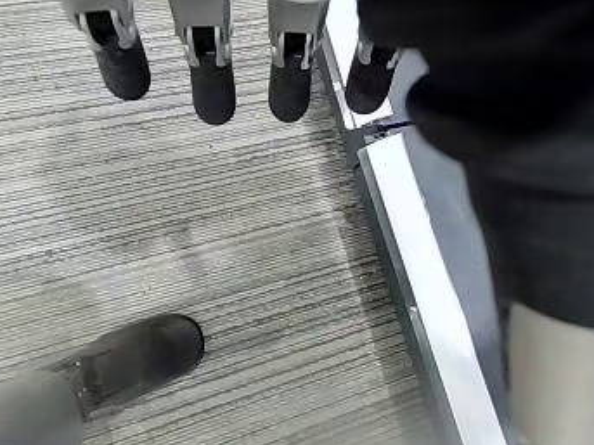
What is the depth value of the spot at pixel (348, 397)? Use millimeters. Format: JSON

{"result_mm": 546}

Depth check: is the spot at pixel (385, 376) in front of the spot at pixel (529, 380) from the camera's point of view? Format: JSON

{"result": false}

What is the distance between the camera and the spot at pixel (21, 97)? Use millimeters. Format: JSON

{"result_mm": 516}

